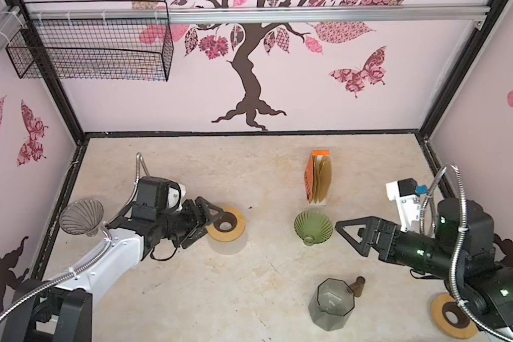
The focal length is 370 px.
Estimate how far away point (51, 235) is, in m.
1.044
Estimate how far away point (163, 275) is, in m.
0.920
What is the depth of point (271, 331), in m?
0.838
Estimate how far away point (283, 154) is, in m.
1.181
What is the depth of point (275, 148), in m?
1.199
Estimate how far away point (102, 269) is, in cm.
51.9
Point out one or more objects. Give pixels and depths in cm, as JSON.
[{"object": "brown paper filter stack holder", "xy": [318, 167], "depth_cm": 104.5}, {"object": "grey glass server with knob", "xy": [332, 303], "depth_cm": 92.0}, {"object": "grey ribbed glass dripper", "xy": [79, 217], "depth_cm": 96.8}]
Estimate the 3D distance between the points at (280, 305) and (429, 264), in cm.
40.6
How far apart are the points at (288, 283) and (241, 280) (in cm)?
11.8
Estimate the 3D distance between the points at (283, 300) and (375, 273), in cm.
25.1
